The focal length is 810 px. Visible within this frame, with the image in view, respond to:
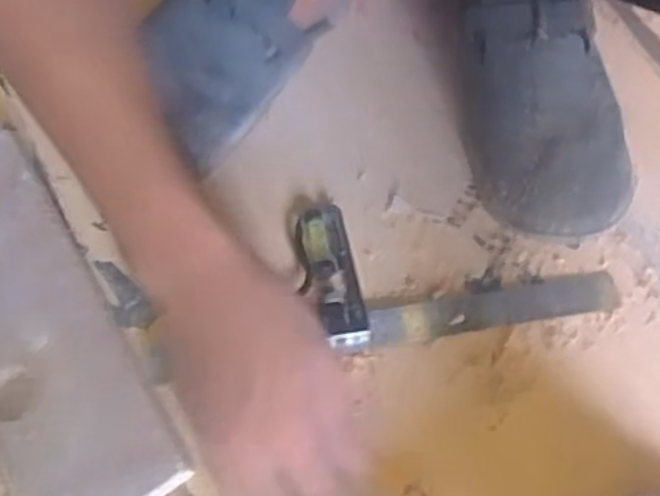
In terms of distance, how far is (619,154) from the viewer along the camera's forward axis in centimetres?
56.1

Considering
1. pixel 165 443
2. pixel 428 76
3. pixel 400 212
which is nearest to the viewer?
pixel 165 443

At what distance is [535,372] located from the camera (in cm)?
50.1

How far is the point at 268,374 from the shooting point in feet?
1.270

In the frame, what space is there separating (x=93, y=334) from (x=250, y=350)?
0.151 metres

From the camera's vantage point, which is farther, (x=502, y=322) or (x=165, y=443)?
(x=502, y=322)

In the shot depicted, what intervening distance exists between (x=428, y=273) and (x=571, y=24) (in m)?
0.203

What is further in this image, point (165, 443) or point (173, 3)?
point (173, 3)

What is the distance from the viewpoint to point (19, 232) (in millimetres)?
535

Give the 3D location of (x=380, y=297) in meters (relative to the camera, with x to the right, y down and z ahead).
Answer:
(0.033, 0.032, 0.523)

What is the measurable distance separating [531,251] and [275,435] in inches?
9.76

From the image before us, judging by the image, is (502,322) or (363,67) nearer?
(502,322)

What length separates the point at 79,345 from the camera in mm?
497

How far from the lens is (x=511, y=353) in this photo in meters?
0.508

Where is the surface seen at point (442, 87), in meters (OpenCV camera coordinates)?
(0.086, -0.121, 0.613)

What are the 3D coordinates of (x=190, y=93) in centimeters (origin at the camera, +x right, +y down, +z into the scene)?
(-9.3, -10.3, 55.1)

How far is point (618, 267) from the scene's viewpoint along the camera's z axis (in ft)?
1.786

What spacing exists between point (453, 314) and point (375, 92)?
191 millimetres

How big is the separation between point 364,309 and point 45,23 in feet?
0.803

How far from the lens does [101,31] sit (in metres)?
0.410

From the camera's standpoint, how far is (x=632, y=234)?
22.05 inches

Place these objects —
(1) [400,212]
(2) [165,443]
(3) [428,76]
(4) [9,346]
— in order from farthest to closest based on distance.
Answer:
(3) [428,76] → (1) [400,212] → (4) [9,346] → (2) [165,443]

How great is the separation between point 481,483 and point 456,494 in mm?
16
